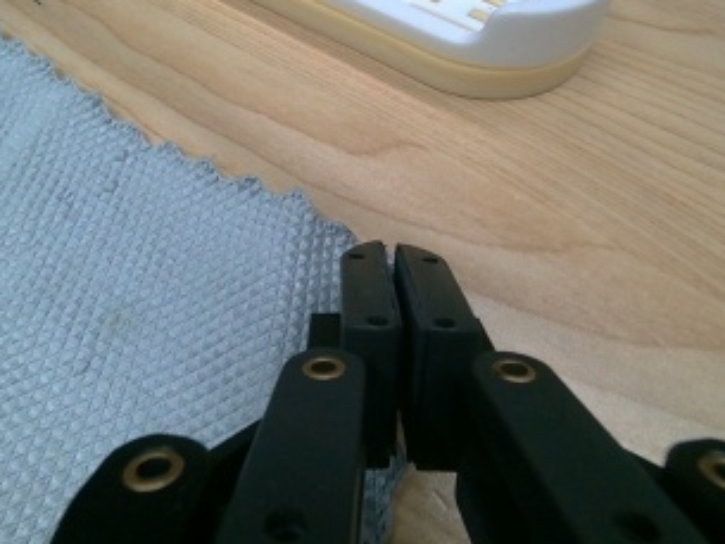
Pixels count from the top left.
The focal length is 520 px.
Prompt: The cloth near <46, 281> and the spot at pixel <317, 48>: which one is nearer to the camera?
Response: the cloth near <46, 281>

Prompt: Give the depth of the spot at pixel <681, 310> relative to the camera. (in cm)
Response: 11.6 centimetres

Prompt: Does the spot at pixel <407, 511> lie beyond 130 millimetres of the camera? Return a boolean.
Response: false

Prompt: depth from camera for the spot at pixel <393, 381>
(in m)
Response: 0.078 metres

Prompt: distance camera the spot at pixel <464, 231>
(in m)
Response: 0.126 metres

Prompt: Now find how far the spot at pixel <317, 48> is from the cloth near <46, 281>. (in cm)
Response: 10.1 centimetres

